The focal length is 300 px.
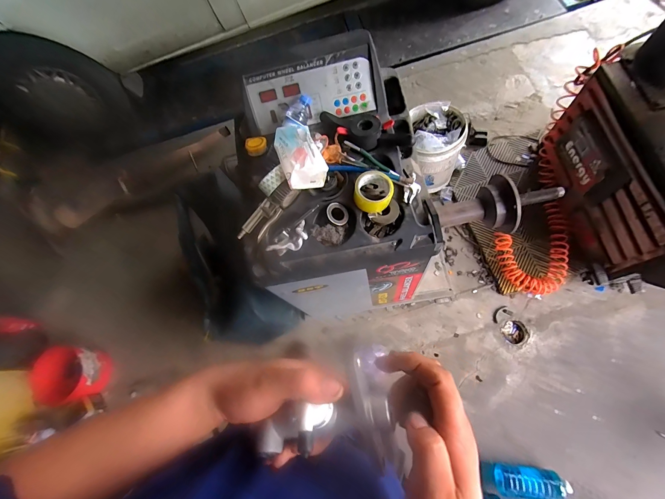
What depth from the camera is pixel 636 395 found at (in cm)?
112.7

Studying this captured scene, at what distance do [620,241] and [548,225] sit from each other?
0.826 ft

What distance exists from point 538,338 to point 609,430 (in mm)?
363

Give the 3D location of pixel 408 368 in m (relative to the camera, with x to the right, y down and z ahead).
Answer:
(0.069, 0.107, 0.272)

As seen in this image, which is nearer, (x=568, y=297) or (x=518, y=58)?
(x=568, y=297)

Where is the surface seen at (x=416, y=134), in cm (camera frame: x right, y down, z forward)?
(37.0, -50.5, 132.3)

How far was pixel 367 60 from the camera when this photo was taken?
770 millimetres

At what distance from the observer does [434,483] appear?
0.217m

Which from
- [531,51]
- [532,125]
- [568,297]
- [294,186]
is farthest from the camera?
[531,51]

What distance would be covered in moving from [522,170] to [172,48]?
6.690 ft

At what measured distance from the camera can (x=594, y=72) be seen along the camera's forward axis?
1.216 metres

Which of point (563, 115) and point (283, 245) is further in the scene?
point (563, 115)

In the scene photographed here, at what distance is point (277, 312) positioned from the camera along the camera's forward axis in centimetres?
111.0

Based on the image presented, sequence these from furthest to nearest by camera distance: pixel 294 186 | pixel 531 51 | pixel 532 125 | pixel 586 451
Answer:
pixel 531 51, pixel 532 125, pixel 586 451, pixel 294 186

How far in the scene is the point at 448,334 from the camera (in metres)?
1.298

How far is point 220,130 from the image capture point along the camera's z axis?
1.730 metres

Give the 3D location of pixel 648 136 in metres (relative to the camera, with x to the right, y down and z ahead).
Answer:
(1.107, -0.395, 1.055)

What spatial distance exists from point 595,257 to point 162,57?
241.5 cm

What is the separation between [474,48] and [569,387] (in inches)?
78.31

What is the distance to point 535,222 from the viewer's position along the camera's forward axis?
1.386 metres

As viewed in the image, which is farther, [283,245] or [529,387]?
[529,387]

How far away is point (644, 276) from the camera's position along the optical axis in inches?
44.45

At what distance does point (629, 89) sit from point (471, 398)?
1.312 m
